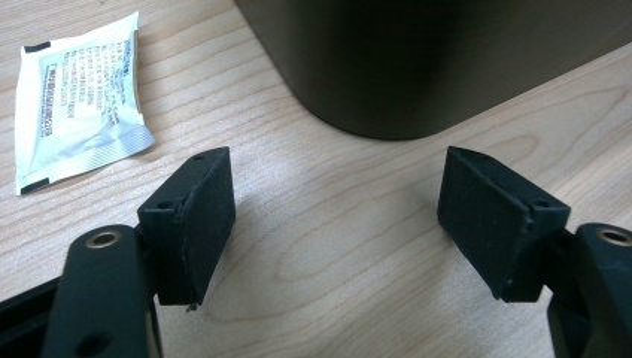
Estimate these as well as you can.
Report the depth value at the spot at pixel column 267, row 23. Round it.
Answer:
That's 11 centimetres.
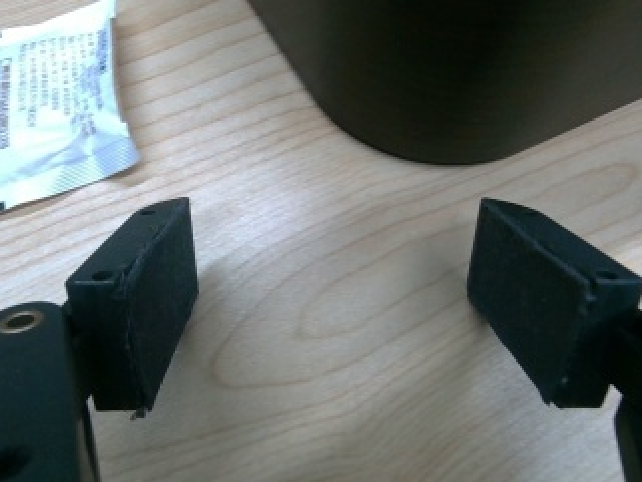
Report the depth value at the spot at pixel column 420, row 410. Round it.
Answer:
That's 9 centimetres.
